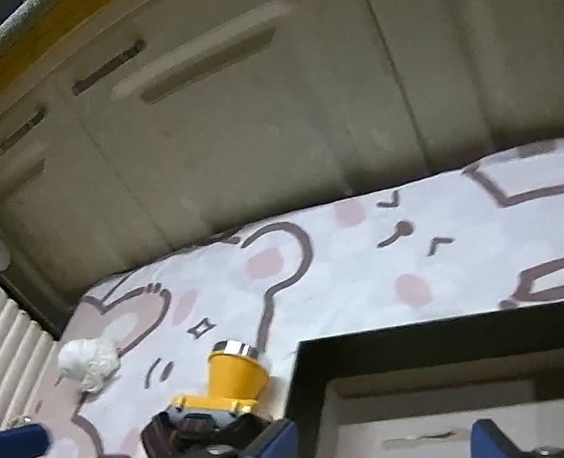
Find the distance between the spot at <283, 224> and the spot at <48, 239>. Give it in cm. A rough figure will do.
roughly 39 centimeters

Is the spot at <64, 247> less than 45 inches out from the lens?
yes

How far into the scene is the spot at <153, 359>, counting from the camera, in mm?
roughly 485 millimeters

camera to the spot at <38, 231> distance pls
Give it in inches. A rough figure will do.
roughly 26 inches

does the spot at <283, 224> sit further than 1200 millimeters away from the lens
no

